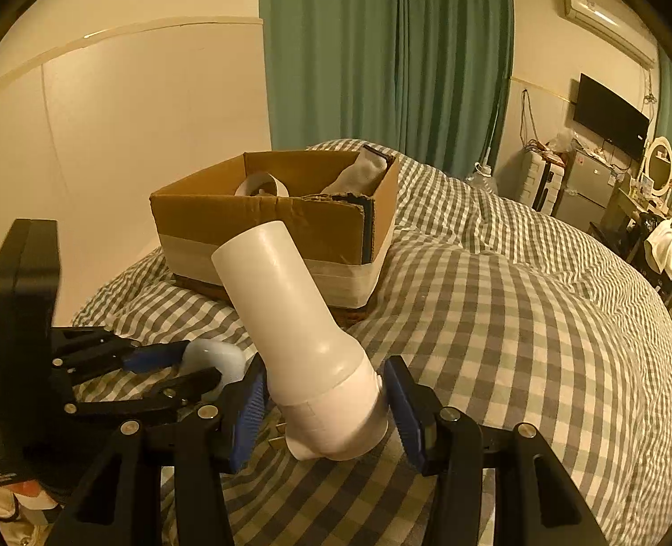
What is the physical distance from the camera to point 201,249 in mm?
225

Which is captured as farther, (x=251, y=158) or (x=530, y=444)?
(x=251, y=158)

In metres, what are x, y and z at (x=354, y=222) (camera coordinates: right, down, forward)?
(0.012, -0.033, 0.179)

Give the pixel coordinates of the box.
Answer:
[261, 217]

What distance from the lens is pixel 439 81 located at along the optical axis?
1.778 meters

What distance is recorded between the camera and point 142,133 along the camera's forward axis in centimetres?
50.0

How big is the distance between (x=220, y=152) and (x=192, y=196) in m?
0.700

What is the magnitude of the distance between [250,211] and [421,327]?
0.465ft

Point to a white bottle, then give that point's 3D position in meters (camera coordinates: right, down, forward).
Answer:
[285, 311], at (-0.018, 0.014, 0.097)

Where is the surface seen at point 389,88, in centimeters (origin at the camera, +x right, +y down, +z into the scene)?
(43.9, -148.9, 182.8)

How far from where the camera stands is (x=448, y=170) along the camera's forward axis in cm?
221.7

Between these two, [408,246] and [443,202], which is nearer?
[408,246]

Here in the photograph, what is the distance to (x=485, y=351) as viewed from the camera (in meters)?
0.126

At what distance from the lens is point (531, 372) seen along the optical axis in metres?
0.106

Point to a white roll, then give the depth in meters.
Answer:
(263, 186), 0.375 meters

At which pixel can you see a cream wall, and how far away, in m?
(129,124), 0.452 m

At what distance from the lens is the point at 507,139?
5.746 feet

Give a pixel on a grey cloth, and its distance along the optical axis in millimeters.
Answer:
(356,173), 288 millimeters

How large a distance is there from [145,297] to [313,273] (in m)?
0.210

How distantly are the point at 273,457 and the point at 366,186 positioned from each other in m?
0.266

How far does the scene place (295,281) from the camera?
0.101 m

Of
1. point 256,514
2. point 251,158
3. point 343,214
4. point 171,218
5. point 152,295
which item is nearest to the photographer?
point 256,514
